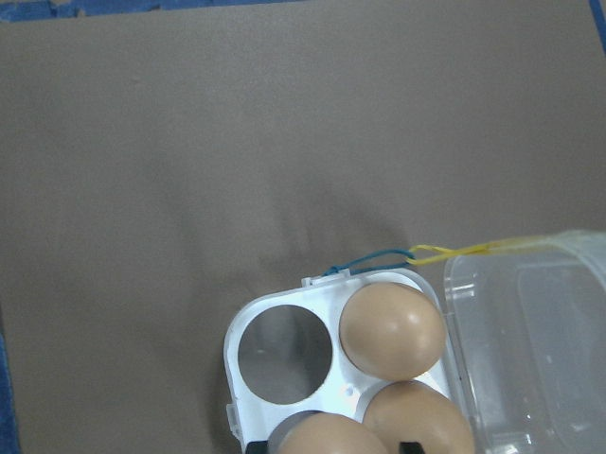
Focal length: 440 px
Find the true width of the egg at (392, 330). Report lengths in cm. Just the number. 4.5
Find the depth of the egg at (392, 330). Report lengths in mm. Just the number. 181
